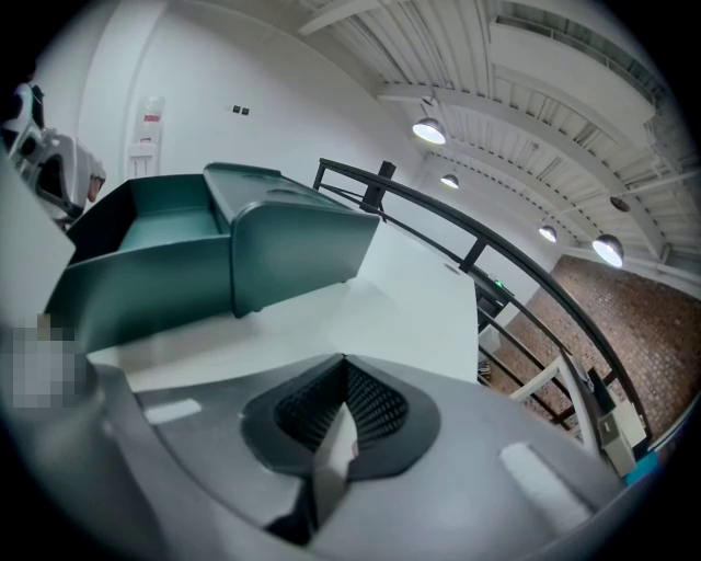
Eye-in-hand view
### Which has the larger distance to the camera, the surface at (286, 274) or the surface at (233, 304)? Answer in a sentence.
Of the surface at (286, 274) and the surface at (233, 304), the camera is farther from the surface at (286, 274).

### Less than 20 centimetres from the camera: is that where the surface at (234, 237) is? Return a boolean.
true

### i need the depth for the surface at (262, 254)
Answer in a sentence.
In camera coordinates, the surface at (262, 254) has a depth of 10.3 centimetres.

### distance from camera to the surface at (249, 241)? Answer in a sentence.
Measured from the camera, the surface at (249, 241) is 9.1 centimetres away.

